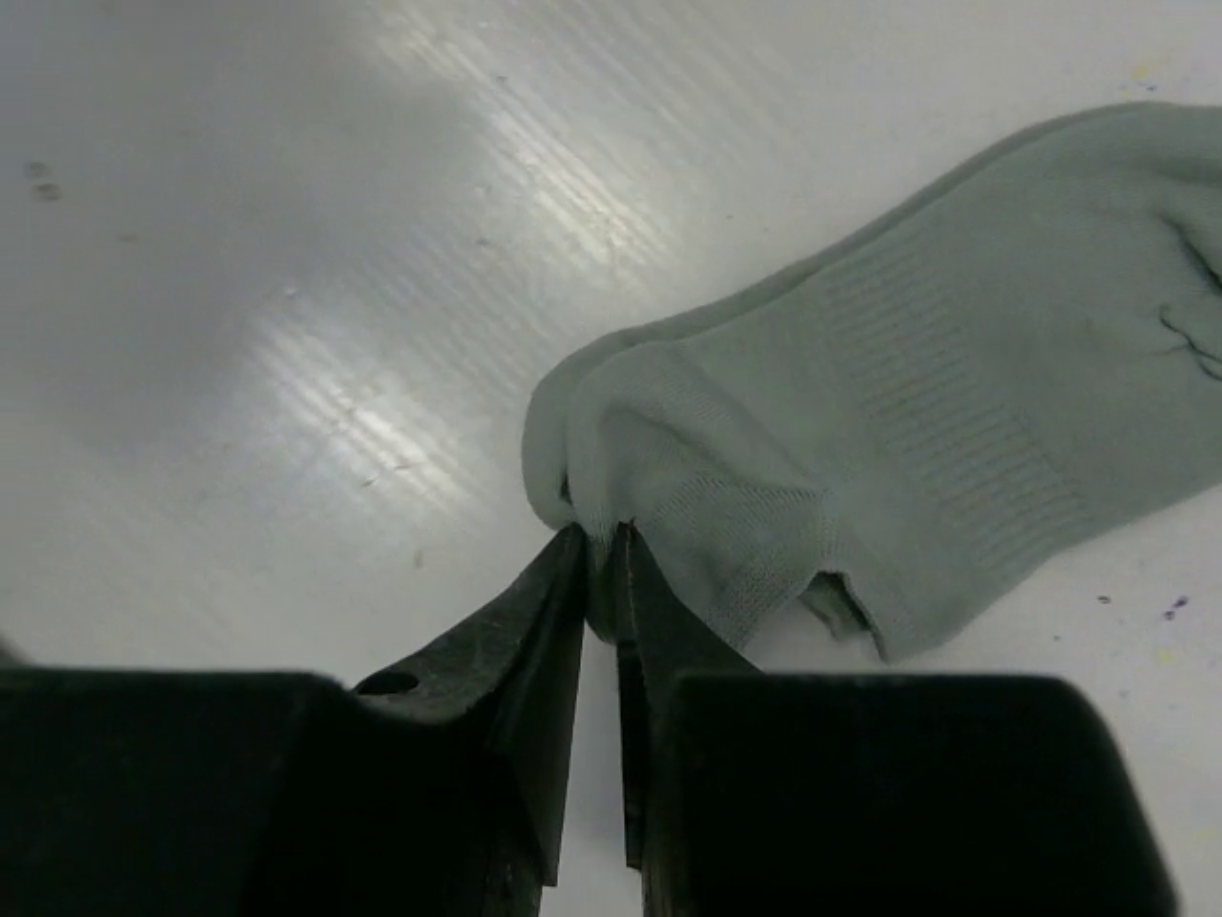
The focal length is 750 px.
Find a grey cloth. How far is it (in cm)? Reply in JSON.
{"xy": [974, 386], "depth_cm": 15.8}
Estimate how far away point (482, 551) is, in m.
0.16
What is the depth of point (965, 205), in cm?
15.5
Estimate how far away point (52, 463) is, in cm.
16.3
